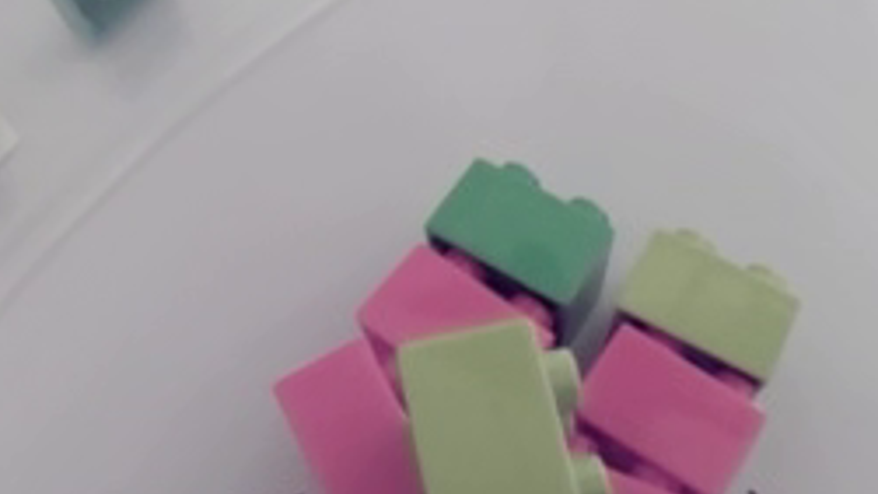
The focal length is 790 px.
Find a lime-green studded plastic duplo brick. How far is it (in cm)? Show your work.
Position in the image: (491, 390)
Opposite edges: (417, 464), (564, 429)
Apparent span = √((564 - 417)² + (464 - 429)²) = 151 px
Real span ≈ 2.0 cm
Depth = focal length × real span / apparent span = 790 × 2.0 / 151 = 10.5 cm
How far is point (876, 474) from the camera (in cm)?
16.2
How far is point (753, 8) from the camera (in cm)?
21.3
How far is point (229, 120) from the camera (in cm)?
19.6
